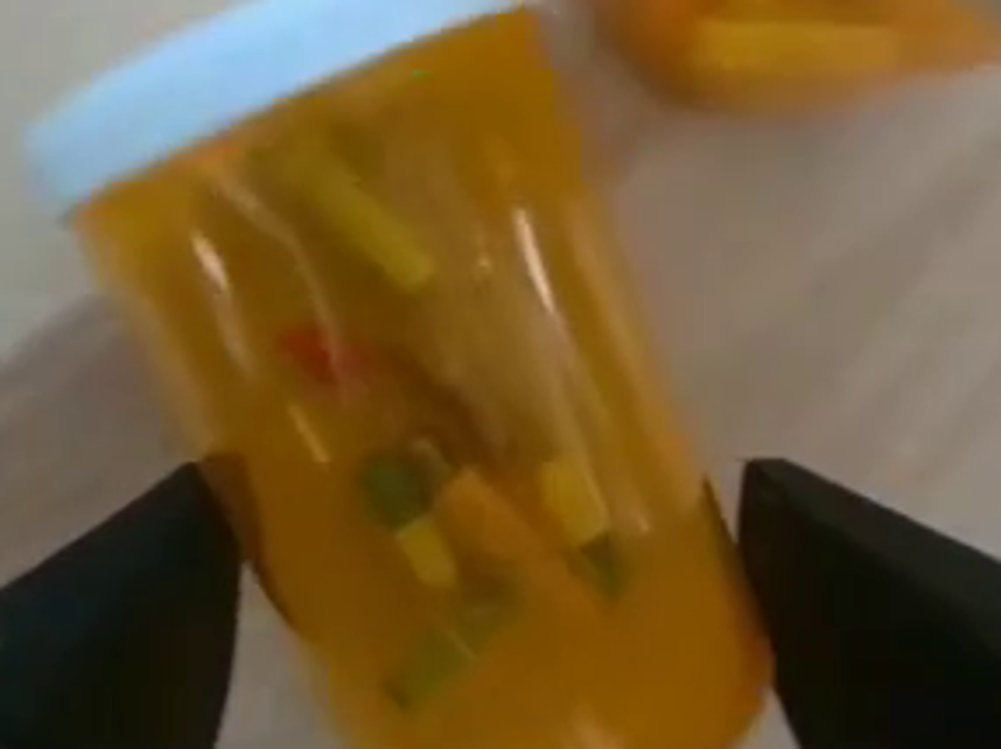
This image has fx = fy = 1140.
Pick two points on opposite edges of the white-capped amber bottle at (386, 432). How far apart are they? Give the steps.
Real size ≈ 3.6 cm
Endpoints: (225, 502), (633, 327)
Apparent size = √((633 - 225)² + (502 - 327)²) = 444 px
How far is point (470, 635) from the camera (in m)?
0.088
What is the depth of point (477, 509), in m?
0.086
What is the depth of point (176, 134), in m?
0.081
